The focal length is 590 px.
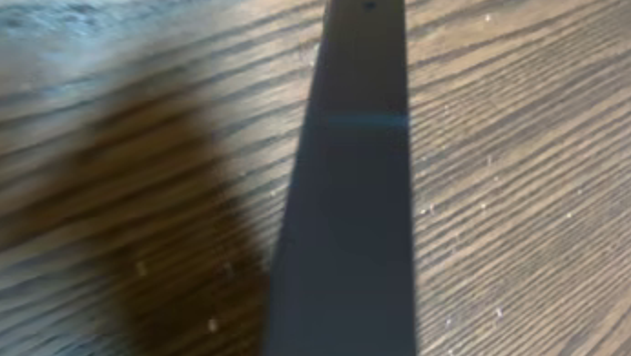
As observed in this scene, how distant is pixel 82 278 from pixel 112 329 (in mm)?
13

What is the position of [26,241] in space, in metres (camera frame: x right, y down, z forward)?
(-0.057, 0.013, 0.117)

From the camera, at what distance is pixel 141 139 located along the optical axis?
0.412 feet

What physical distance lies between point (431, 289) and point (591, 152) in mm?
80

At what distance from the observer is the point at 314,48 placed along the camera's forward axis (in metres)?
0.143

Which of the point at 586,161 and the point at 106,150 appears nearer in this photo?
the point at 106,150

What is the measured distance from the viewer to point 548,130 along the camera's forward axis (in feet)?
0.622

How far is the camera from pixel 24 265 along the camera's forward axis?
117 millimetres

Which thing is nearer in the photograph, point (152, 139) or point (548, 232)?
point (152, 139)

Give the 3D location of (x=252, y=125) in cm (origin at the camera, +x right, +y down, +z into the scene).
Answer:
(-1.4, -1.2, 13.8)

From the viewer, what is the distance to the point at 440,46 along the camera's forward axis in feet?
0.534

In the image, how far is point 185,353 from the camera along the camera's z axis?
0.137 meters

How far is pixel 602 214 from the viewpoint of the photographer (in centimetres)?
21.1

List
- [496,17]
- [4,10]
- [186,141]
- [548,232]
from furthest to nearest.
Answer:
[548,232] > [496,17] > [186,141] > [4,10]

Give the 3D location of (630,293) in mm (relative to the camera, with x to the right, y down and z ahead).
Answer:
(123, 45, 227)

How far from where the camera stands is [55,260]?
0.120 meters

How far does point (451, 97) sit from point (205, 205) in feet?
0.252

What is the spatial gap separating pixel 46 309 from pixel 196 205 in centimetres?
3.7

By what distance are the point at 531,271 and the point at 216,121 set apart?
12.1 cm

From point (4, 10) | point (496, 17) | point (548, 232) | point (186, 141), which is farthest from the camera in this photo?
point (548, 232)

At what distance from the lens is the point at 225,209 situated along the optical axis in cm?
13.7

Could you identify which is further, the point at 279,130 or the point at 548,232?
the point at 548,232

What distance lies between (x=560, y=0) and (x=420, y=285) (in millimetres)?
99
